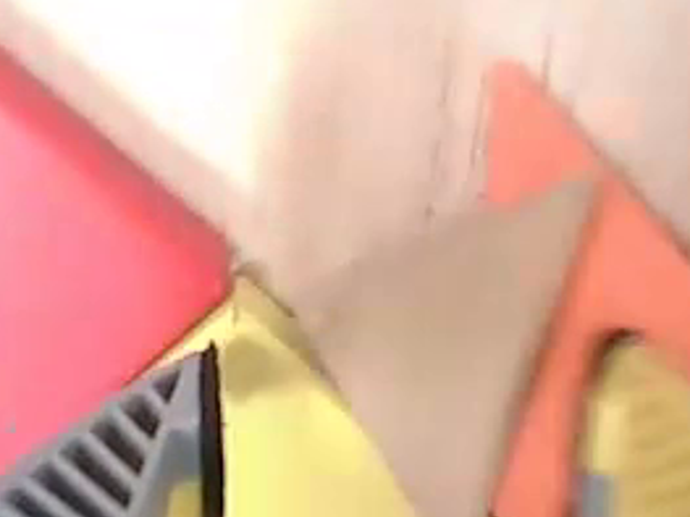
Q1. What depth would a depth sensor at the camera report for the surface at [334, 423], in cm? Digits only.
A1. 14.9

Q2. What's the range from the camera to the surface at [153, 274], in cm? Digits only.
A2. 13.7

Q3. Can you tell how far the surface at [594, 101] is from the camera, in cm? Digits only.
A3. 13.6

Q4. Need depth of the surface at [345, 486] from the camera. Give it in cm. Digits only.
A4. 15.3

